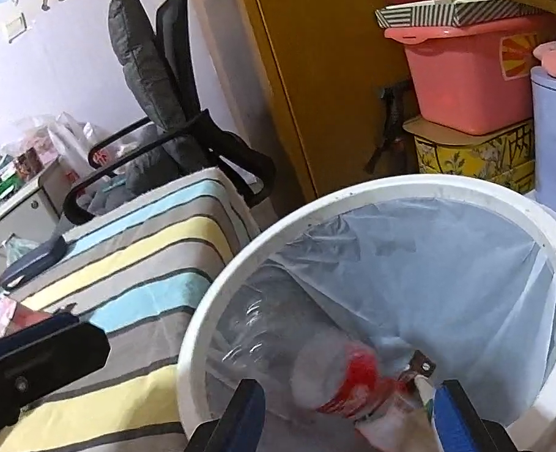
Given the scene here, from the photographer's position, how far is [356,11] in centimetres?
62.1

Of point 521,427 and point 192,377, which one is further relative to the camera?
point 192,377

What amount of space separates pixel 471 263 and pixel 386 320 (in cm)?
10.6

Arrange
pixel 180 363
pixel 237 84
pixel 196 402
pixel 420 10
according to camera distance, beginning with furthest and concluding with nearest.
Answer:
pixel 237 84, pixel 420 10, pixel 180 363, pixel 196 402

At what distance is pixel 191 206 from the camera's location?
0.440m

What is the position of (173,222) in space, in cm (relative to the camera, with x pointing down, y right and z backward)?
(-0.6, -12.0, -42.2)

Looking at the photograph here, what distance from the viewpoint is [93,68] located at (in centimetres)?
118.7

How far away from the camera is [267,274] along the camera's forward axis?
292 mm

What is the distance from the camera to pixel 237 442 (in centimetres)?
8.4

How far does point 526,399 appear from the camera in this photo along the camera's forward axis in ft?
0.549

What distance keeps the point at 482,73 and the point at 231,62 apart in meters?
0.578

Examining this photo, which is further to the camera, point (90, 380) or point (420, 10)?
point (420, 10)

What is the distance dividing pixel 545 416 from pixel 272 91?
2.202 ft

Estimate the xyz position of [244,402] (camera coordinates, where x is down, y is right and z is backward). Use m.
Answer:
(0.049, -0.011, -0.098)

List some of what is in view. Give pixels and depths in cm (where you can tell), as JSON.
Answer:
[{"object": "white trash bin", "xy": [416, 184], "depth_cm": 26.3}, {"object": "red label", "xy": [355, 380]}]

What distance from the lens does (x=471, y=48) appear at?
49.5cm

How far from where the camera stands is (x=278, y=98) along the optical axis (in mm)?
685

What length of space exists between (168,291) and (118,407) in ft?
0.362
